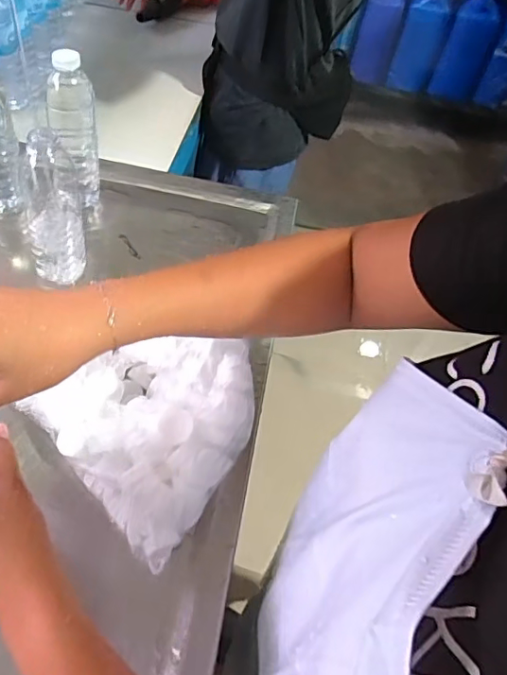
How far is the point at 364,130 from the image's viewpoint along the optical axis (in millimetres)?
2403

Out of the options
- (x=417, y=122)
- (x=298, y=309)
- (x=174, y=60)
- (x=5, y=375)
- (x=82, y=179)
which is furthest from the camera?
(x=417, y=122)

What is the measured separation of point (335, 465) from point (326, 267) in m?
0.141

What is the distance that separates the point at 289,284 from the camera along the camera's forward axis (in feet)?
1.306

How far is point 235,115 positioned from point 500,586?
838mm

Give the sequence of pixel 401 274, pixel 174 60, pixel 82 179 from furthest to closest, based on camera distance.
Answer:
pixel 174 60
pixel 82 179
pixel 401 274

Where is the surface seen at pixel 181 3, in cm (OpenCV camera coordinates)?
(-16.2, -76.1, 110.0)

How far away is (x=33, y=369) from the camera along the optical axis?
0.324m

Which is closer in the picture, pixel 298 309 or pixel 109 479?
pixel 298 309

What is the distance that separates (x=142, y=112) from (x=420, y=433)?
0.812 meters

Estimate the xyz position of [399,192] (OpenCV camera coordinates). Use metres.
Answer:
(0.608, -0.625, 2.271)

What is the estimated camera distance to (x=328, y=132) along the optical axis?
1011mm

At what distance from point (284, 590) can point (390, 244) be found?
25.8 cm

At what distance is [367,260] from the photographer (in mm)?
401

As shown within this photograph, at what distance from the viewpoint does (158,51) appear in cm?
100.5

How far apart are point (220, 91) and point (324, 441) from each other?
35.92 inches

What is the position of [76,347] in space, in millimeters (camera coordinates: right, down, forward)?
(-114, 6, 331)

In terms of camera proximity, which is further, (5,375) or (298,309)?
(298,309)

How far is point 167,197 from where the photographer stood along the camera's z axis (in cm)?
73.6

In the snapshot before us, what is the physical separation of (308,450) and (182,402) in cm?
97.7

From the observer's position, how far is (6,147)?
601 millimetres

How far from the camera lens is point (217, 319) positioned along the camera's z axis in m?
0.381
